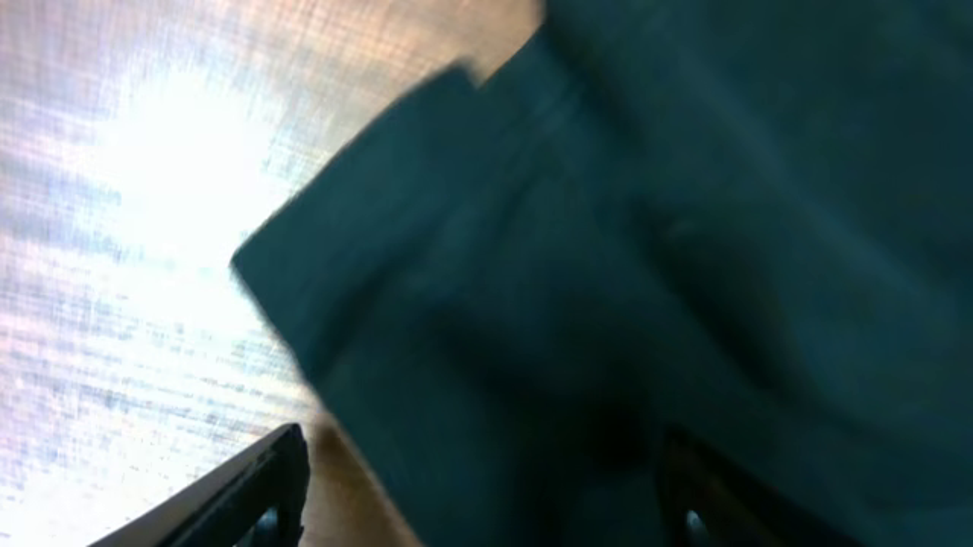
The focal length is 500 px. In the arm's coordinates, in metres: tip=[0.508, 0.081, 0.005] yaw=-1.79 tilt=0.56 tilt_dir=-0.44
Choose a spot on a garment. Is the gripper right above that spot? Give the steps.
Garment: at (627, 245)
Spot straight below the gripper: (475, 435)
Gap right in the image ≈ 0.034 m
Gap up in the image ≈ 0.042 m
Image right, in the arm's axes = (cos(yaw), sin(yaw)) = (cos(-1.79), sin(-1.79)) = (-0.217, -0.976)
Image up, in the arm's axes = (-sin(yaw), cos(yaw)) = (0.976, -0.217)
Move = gap right · image right + gap up · image up = 0.034 · (-0.217, -0.976) + 0.042 · (0.976, -0.217) = (0.034, -0.042) m
Goal = tip + move = (0.508, 0.081) + (0.034, -0.042) = (0.542, 0.039) m
Length of the move = √(0.034² + (-0.042)²) = 0.054 m
Lined up (within 0.02 m)? 0.054 ≥ 0.02, so no
